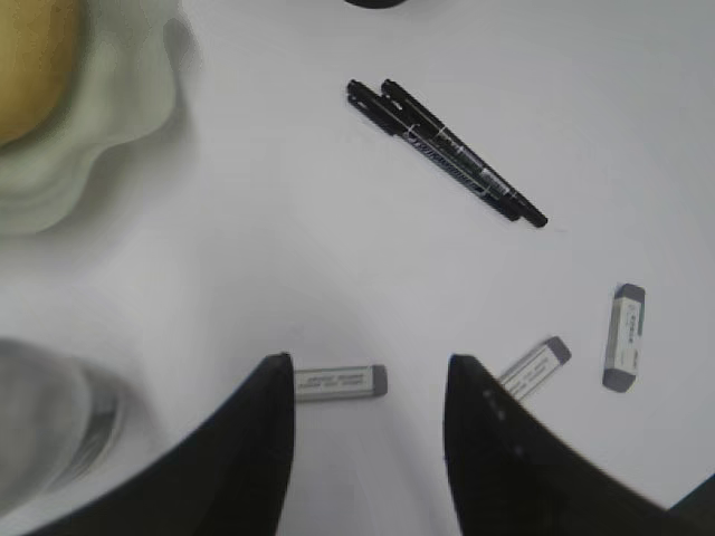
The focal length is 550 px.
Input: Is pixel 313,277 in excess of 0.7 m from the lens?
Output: No.
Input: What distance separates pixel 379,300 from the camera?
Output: It's 0.316 m away.
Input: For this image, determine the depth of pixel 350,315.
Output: I'd say 0.310 m.
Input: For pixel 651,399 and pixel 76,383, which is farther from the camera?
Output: I'd go with pixel 651,399.
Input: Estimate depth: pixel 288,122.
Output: I'd say 0.337 m.
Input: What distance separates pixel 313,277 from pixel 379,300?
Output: ~0.040 m
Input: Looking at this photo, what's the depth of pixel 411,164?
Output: I'd say 0.347 m.
